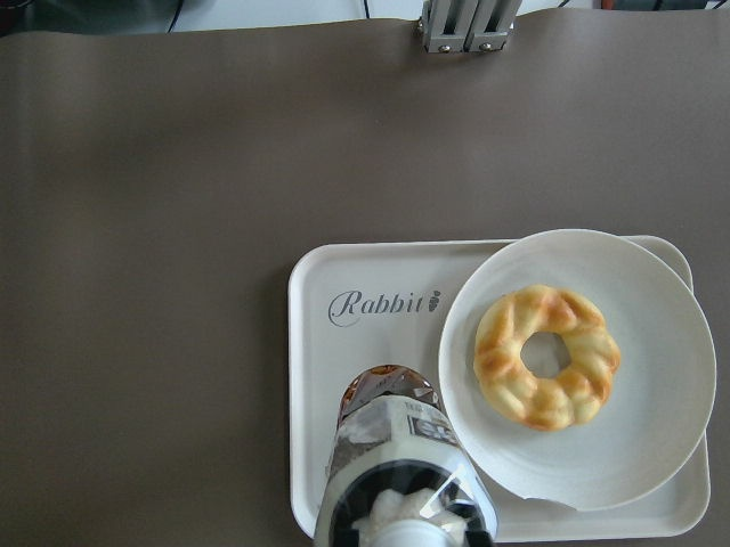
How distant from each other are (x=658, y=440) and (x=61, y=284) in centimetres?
47.2

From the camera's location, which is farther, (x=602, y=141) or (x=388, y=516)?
(x=602, y=141)

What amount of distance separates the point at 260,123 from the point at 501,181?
0.654 ft

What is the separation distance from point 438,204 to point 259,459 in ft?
0.792

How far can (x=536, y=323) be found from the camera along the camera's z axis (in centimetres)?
38.1

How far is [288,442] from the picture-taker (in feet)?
1.318

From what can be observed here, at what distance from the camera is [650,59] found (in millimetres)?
431

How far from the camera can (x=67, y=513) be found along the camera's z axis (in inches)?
15.66

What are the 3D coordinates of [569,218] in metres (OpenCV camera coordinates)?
(0.161, -0.042, 0.418)

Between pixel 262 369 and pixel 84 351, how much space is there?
14.0cm

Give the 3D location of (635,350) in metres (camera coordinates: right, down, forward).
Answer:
(0.206, 0.060, 0.403)

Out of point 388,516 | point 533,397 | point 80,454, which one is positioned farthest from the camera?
point 80,454

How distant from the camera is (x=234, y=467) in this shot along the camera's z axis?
0.401m

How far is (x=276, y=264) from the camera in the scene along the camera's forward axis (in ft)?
1.365

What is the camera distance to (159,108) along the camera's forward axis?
42.9 cm

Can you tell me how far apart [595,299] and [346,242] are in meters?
0.198

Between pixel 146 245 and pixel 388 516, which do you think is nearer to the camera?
pixel 388 516

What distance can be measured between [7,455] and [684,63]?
0.621m

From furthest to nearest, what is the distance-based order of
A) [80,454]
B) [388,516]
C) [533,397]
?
[80,454], [533,397], [388,516]

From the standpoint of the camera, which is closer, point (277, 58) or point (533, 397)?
point (533, 397)

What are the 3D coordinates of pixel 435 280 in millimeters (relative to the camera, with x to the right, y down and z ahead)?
(54, 7, 412)

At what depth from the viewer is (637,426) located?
396 millimetres

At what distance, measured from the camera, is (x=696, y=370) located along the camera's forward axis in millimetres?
388
